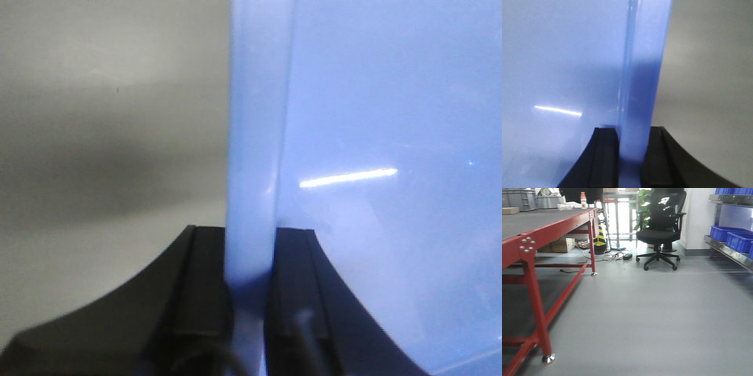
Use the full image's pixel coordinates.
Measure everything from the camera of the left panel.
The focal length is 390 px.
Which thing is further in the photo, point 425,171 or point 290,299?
point 425,171

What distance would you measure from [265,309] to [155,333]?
3.3 cm

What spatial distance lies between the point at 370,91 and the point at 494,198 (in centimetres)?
9.8

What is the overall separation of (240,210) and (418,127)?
0.127 metres

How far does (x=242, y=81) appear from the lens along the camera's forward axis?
0.256ft

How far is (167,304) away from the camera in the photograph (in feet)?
0.239

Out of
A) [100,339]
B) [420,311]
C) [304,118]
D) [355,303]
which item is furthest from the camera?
[420,311]

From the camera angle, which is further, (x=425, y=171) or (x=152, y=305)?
(x=425, y=171)

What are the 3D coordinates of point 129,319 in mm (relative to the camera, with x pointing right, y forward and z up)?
(-19, 67, -26)

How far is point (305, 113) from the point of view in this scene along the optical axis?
0.583ft

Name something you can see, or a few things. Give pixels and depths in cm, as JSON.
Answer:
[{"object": "glossy periwinkle-blue plastic tray", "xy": [376, 156], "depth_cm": 17.8}]

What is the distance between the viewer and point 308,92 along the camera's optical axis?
0.591 ft

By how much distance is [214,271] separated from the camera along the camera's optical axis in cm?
9.0

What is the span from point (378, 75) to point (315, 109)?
31 millimetres

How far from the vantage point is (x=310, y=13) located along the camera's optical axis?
0.170m

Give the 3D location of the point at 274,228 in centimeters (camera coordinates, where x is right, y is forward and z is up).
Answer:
(0.8, 9.1, -1.4)

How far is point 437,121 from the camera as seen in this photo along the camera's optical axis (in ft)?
0.596

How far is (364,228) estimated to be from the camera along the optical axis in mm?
188
